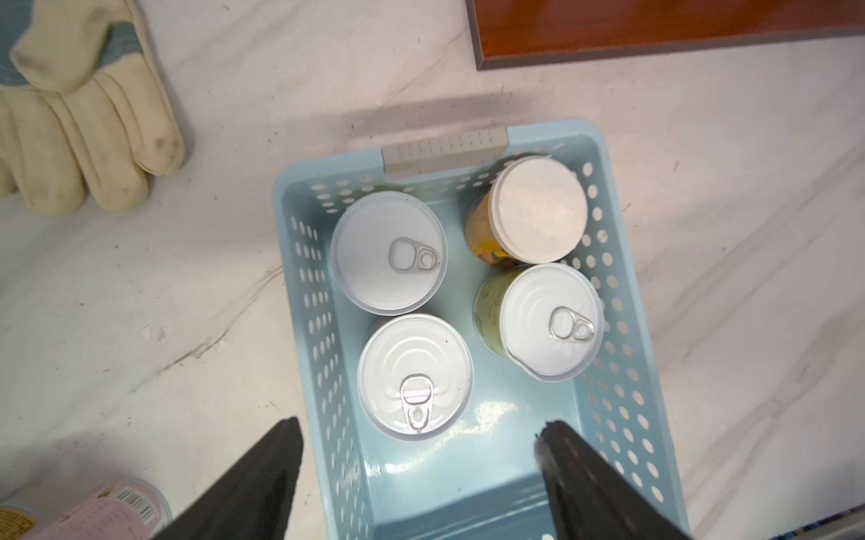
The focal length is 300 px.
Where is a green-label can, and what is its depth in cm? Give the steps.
Pixel: (552, 320)
Edge pixels: (512, 362), (571, 268)
Apparent span = sqrt((571 - 512)^2 + (362 - 268)^2) = 111 px
Actual span ≈ 7.3 cm
Distance = focal length * actual span / apparent span = 300 * 7.3 / 111 = 19.7 cm
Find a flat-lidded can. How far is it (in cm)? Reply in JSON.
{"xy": [541, 208], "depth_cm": 19.6}
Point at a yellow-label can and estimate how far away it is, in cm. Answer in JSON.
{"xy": [389, 252], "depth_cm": 19.7}
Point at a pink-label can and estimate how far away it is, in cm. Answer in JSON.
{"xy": [415, 374], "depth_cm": 19.6}
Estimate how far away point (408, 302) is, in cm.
19.8
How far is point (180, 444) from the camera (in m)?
0.232
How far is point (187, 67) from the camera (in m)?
0.247
